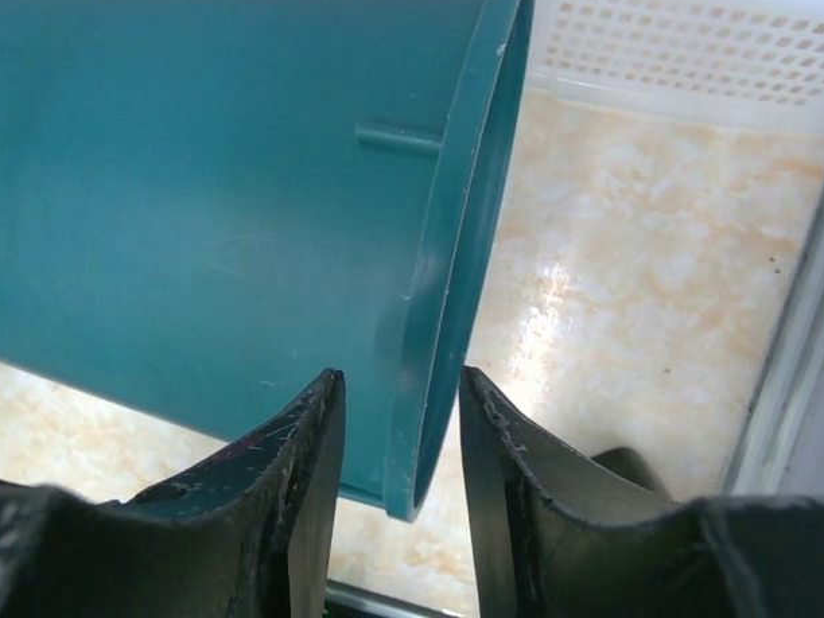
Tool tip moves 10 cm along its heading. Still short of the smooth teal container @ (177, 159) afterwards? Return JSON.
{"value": false}
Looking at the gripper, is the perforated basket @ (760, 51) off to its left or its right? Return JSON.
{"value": "right"}
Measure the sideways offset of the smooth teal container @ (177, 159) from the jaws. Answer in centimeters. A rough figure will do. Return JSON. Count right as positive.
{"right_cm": -7}
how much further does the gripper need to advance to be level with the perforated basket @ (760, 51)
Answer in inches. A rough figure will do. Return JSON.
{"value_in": 9}
